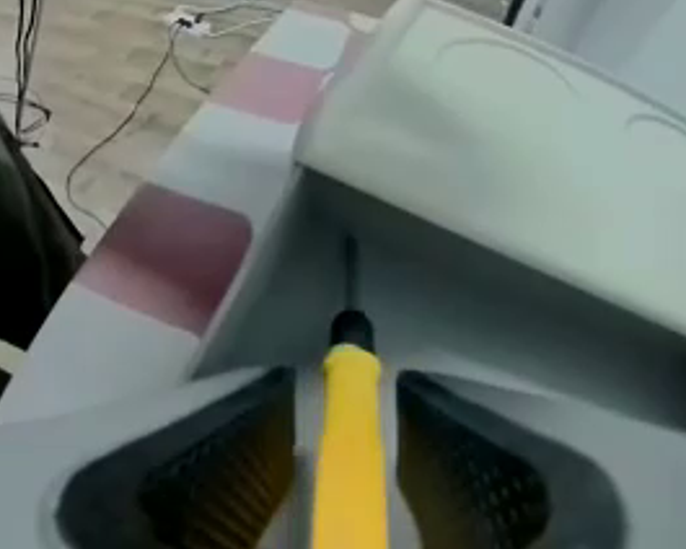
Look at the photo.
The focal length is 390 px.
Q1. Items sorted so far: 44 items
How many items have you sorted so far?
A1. I have sorted 44 items so far.

Q2. How far away from the viewer does the spot at pixel (x=58, y=350) sit?
A2. 0.162m.

Q3. Estimate depth: the point at (x=500, y=330).
A3. 0.185m.

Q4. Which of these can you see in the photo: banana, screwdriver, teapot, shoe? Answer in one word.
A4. Screwdriver

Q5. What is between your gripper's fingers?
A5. A yellow handle with a black collar

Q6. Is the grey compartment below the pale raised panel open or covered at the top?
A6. Open at the top

Q7. For the log: distance between the point at (x=500, y=330) and the spot at pixel (x=301, y=9)?
A7. 0.308m.

